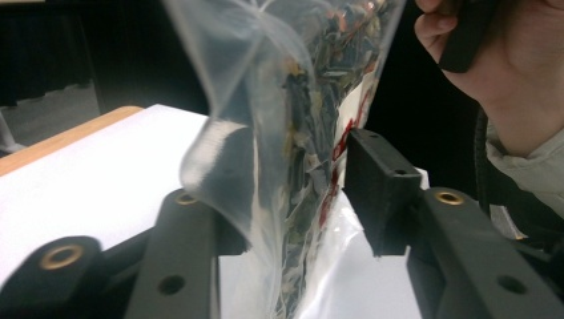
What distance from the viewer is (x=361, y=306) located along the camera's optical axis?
251 mm

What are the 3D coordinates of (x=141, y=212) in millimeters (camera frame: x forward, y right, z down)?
(321, -157, 58)

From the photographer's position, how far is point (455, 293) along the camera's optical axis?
0.178 feet

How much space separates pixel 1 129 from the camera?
4.581 ft

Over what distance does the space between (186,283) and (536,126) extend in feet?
0.983

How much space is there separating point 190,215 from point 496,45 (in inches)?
9.97

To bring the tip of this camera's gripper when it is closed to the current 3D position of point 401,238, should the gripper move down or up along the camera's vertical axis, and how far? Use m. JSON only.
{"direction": "down", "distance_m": 0.028}

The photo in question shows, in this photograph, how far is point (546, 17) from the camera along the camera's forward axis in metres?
0.185

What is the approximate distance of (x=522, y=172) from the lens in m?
0.262

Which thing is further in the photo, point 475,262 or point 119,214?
point 119,214

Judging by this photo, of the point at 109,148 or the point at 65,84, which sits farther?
the point at 65,84

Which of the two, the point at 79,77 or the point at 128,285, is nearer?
the point at 128,285

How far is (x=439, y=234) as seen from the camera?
63 mm

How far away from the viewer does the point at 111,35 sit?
1.203 m

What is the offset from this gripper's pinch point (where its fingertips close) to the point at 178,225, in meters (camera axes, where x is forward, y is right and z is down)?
(-0.040, -0.029, 0.020)

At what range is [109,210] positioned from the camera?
318mm

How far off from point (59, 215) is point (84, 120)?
1.850m

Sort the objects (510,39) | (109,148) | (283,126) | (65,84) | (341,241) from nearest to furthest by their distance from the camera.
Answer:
1. (283,126)
2. (510,39)
3. (341,241)
4. (109,148)
5. (65,84)

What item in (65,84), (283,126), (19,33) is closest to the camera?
(283,126)

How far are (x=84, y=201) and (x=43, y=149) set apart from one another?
0.167m

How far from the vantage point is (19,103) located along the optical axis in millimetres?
1893

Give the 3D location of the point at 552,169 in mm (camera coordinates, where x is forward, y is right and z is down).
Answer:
(244, 230, 8)

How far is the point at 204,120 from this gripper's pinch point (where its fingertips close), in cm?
45.3

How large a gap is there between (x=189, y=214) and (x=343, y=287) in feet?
0.764

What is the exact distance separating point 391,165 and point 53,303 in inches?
3.22

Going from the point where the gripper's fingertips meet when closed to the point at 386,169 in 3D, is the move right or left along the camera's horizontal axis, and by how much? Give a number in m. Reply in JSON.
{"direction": "right", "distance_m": 0.025}

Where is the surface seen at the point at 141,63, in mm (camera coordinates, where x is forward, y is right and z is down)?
(1275, -624, -430)
